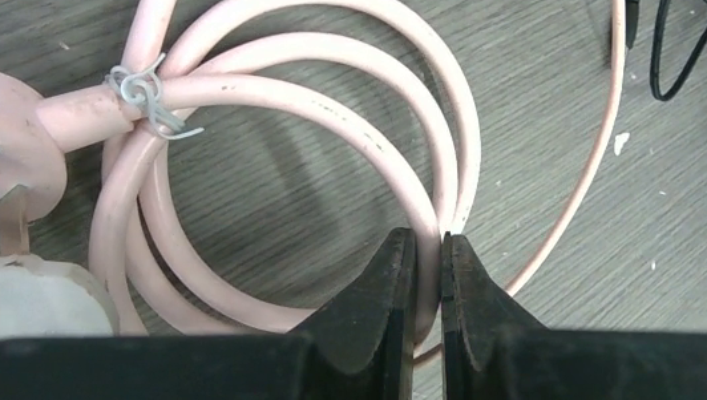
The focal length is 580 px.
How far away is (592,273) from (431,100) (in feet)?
0.385

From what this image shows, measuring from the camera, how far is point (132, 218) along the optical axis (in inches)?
5.52

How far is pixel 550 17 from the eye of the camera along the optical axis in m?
0.196

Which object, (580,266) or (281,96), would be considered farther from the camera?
(580,266)

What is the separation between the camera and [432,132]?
163 millimetres

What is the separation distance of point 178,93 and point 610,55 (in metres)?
0.163

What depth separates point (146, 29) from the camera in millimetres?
130

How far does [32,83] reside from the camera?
14.2 cm

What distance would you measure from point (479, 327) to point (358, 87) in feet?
0.346

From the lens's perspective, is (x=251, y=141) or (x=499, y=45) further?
(x=499, y=45)

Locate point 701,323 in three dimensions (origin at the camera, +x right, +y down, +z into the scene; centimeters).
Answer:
(17.2, 6.2, 26.6)

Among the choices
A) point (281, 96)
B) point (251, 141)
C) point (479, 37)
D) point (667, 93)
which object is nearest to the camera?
point (281, 96)

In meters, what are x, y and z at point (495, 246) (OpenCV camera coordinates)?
(0.052, 0.017, 0.204)

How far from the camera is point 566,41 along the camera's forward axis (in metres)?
0.201

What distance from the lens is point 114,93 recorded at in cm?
12.7

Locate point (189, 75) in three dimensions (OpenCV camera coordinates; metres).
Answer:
(-0.036, -0.028, 0.134)

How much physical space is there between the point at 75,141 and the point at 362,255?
0.088 m

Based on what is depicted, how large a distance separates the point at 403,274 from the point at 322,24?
87 mm

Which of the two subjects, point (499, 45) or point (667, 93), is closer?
point (499, 45)

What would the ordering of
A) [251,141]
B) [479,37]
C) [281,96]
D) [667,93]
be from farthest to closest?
[667,93] → [479,37] → [251,141] → [281,96]

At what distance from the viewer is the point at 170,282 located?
6.02 inches

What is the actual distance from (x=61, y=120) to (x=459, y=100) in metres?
0.102

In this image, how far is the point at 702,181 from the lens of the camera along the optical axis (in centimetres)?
24.7
